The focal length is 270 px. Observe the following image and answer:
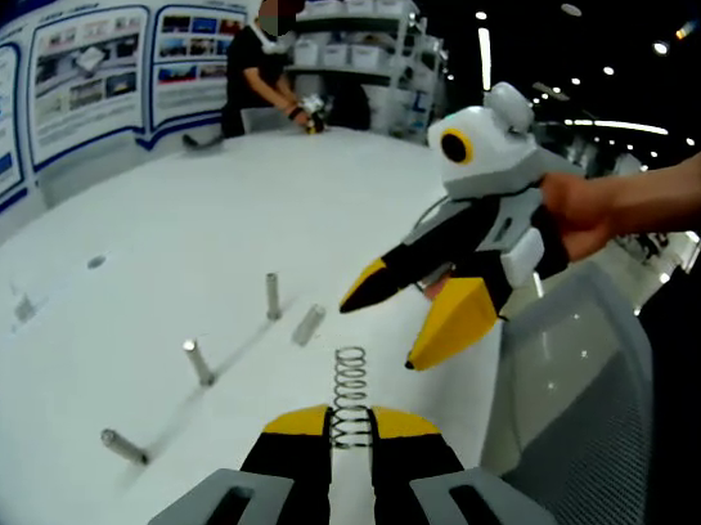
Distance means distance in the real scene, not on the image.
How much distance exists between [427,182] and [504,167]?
74.4 centimetres

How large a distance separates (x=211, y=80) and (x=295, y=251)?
2412 millimetres

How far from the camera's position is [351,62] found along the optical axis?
2011 mm

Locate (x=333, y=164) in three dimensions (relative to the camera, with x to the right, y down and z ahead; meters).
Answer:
(-0.053, -0.322, 0.854)

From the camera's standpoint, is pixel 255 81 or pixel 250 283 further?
pixel 255 81

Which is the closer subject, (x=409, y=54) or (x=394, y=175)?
(x=394, y=175)

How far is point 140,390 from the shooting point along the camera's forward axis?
18.6 centimetres

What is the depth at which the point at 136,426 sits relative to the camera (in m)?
0.156

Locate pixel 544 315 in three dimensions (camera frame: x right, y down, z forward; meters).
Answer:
(0.251, 0.064, 0.283)

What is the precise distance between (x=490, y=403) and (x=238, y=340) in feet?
0.912

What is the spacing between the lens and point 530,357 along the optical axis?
0.268 m

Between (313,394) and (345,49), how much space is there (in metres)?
2.699

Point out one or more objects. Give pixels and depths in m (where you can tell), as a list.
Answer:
- held spring (349,381)
- person (251,72): 1.077 m

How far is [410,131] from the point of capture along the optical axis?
3.130 m

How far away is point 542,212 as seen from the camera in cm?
13.7

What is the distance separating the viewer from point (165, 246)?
0.379 meters

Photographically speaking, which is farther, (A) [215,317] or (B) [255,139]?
(B) [255,139]

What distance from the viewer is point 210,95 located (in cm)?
188.2
